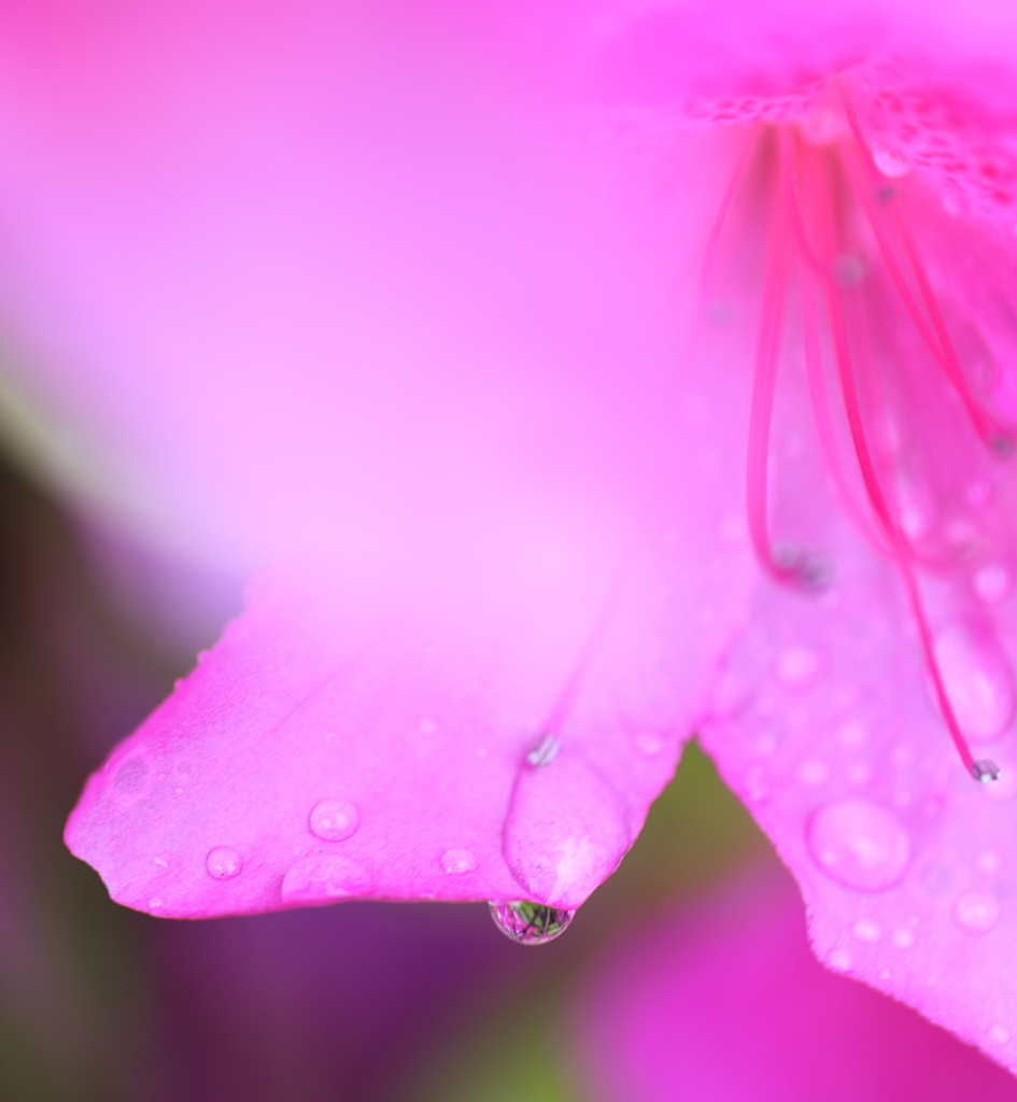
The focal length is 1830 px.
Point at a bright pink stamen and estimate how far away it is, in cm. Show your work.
Location: (847, 373)
Edge pixels: (787, 131), (974, 776)
Apparent span = √((974 - 787)² + (776 - 131)²) = 672 px
True span ≈ 2.6 cm
Distance = focal length · true span / apparent span = 1830 · 2.6 / 672 = 7.1 cm
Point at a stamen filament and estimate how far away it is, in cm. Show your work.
Location: (766, 396)
Edge pixels: (763, 564), (776, 191)
Apparent span = √((776 - 763)² + (564 - 191)²) = 373 px
True span ≈ 1.5 cm
Distance = focal length · true span / apparent span = 1830 · 1.5 / 373 = 7.4 cm
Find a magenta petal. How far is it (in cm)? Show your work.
Location: (397, 751)
Edge pixels: (71, 818), (701, 690)
Apparent span = √((701 - 71)² + (818 - 690)²) = 643 px
True span ≈ 2.2 cm
Distance = focal length · true span / apparent span = 1830 · 2.2 / 643 = 6.3 cm
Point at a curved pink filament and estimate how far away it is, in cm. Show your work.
Location: (886, 513)
Edge pixels: (824, 227), (974, 774)
Apparent span = √((974 - 824)² + (774 - 227)²) = 567 px
True span ≈ 2.2 cm
Distance = focal length · true span / apparent span = 1830 · 2.2 / 567 = 7.1 cm
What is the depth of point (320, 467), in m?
0.063
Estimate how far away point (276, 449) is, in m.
0.061
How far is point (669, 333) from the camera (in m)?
0.072
